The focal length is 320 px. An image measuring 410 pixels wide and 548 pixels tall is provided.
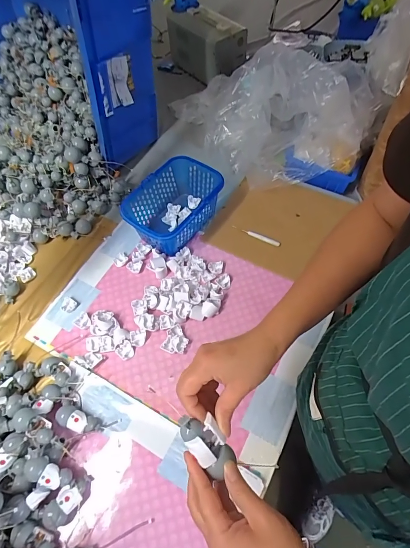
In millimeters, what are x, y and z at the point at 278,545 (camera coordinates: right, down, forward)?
(62, 227, 270)

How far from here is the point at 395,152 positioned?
0.303 meters

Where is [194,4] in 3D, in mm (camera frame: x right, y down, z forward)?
(-32, -858, 1028)

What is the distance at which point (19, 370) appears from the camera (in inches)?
24.76

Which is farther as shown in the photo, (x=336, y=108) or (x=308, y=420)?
(x=336, y=108)

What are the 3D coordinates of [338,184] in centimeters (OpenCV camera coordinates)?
(33.9, -22.7, 82.0)

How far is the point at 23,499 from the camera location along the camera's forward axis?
0.498 m

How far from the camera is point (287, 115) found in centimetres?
80.6

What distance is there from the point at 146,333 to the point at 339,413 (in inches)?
15.38

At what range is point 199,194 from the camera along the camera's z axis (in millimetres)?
834

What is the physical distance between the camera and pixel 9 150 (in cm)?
79.7

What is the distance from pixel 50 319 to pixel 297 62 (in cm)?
79.7

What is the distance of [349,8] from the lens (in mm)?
1108

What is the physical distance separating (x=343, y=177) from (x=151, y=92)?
555 mm

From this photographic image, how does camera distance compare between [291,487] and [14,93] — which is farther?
[291,487]

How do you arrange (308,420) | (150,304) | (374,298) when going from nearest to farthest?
(374,298) → (308,420) → (150,304)

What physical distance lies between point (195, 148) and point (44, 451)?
0.814 meters

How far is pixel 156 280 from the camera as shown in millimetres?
735

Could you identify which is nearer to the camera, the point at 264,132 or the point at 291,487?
the point at 264,132

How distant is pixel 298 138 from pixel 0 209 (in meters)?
0.739

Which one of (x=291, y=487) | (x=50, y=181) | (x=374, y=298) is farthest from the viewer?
(x=291, y=487)

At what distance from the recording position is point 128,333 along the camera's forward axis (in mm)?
653

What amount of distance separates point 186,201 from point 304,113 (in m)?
0.365
